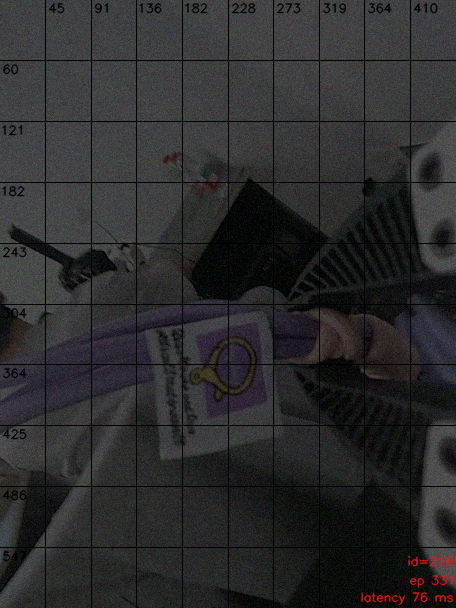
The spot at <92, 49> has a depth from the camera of 151.0 centimeters.
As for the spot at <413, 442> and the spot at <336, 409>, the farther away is the spot at <336, 409>.
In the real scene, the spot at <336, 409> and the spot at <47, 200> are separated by 178.6 centimeters, point to point.
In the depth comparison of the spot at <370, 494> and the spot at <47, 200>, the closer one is the spot at <370, 494>.
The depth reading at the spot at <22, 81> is 155.8 centimeters.
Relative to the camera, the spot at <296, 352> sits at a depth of 12.0 centimeters.
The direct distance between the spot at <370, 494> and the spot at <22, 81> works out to 174.7 centimeters.
